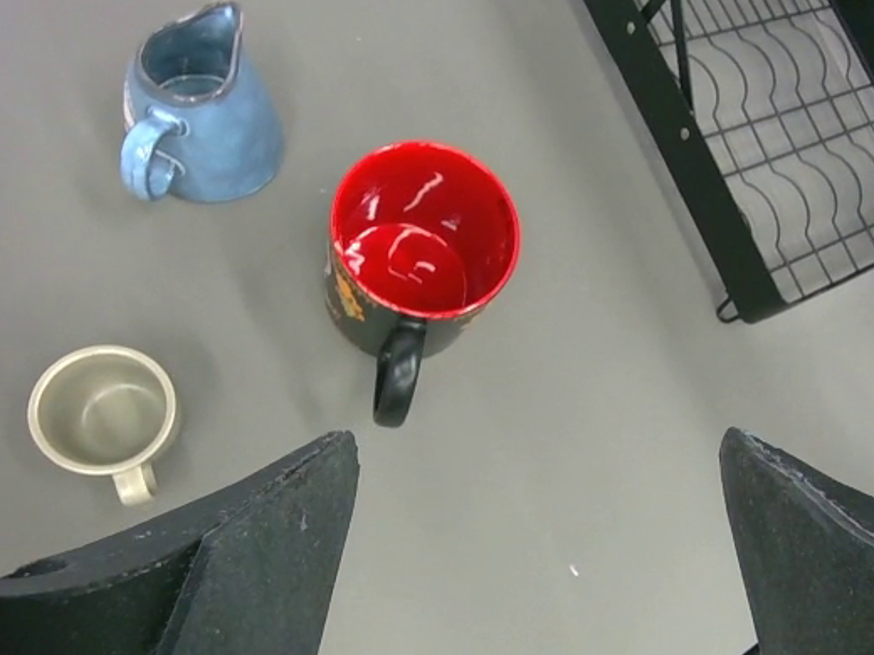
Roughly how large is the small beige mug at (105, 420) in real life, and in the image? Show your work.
True size ≈ 6.6 cm
Opposite edges: (76, 471), (143, 355)
Size in the image = √((143 − 76)² + (471 − 355)²) = 134 px
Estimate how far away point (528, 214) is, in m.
0.506
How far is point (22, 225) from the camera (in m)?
0.390
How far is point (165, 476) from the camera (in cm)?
38.5
